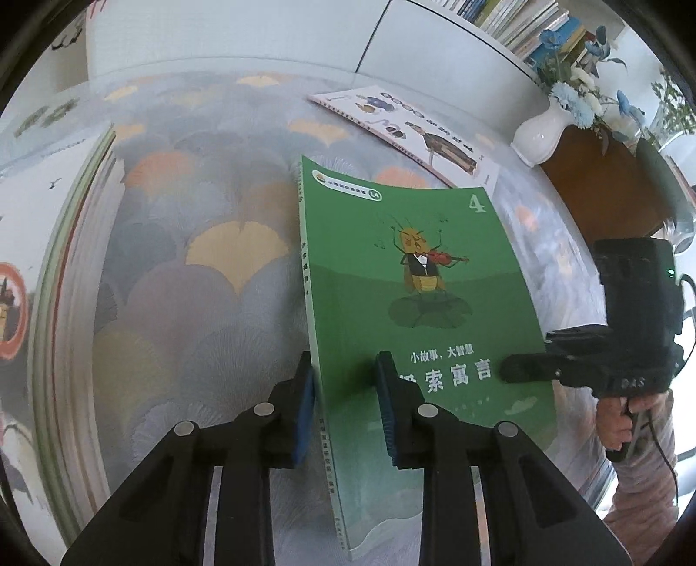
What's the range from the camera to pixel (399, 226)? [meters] 0.170
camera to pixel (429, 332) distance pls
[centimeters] 14.2
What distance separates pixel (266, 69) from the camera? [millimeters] 260
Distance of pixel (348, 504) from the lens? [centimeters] 9.3
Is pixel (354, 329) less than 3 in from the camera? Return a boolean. False
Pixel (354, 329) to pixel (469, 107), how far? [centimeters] 55.0
